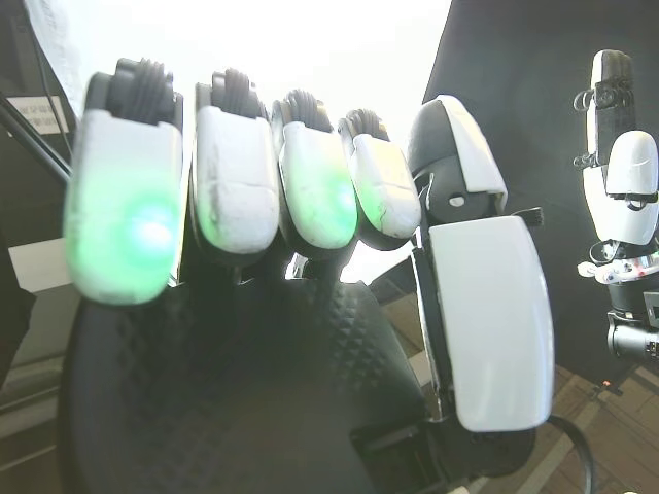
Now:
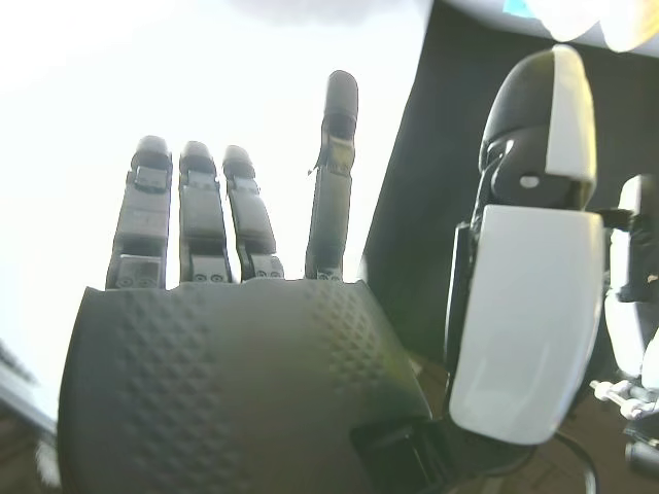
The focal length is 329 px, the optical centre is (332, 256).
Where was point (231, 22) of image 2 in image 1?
out of view
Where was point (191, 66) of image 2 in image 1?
out of view
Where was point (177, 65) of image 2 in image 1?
out of view
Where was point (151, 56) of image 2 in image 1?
out of view
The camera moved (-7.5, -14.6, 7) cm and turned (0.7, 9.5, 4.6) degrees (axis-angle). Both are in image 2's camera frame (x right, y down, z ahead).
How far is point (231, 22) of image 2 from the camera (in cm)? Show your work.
Same point in image 1: out of view, so can't triangulate
Depth: about 29.7 cm
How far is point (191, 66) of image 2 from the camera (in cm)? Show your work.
Same point in image 1: out of view, so can't triangulate
Depth: about 29.1 cm
